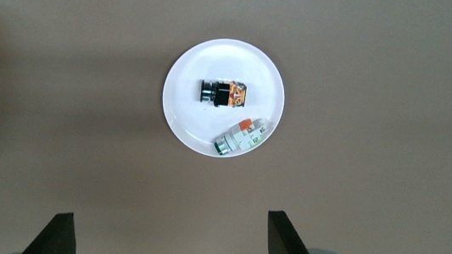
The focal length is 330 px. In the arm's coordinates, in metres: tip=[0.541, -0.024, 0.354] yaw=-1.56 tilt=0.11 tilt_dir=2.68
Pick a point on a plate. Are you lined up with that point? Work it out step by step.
Plate: pixel (197, 122)
Spot straight below the gripper: (194, 88)
Gap right in the image ≈ 0.003 m
Gap up in the image ≈ -0.054 m
Image right, in the arm's axes = (cos(yaw), sin(yaw)) = (cos(-1.56), sin(-1.56)) = (0.011, -1.000)
Image up, in the arm's axes = (-sin(yaw), cos(yaw)) = (1.000, 0.011)
Move = gap right * image right + gap up * image up = 0.003 * (0.011, -1.000) + (-0.054) * (1.000, 0.011) = (-0.054, -0.004) m
New position = tip + move = (0.541, -0.024) + (-0.054, -0.004) = (0.487, -0.028) m
Length of the move = sqrt((-0.054)^2 + (-0.004)^2) = 0.054 m
Lined up (within 0.02 m)? 0.054 >= 0.02, so no
